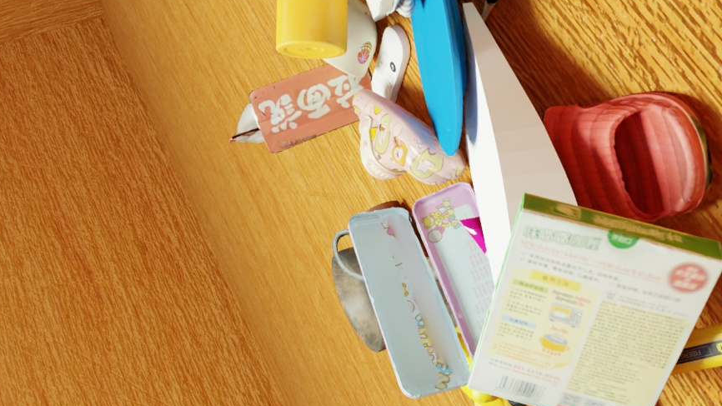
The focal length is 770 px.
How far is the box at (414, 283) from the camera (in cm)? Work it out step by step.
Endpoints: (395, 206), (451, 390)
Actual span ≈ 19.6 cm
Span in pixels = √((451 − 395)² + (390 − 206)²) = 192 px
Distance = focal length × actual span / span in pixels = 770 × 19.6 / 192 = 78.6 cm
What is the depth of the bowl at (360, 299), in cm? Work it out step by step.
Endpoints: (342, 249), (376, 352)
Actual span ≈ 16.5 cm
Span in pixels = √((376 − 342)² + (352 − 249)²) = 108 px
Distance = focal length × actual span / span in pixels = 770 × 16.5 / 108 = 117.6 cm
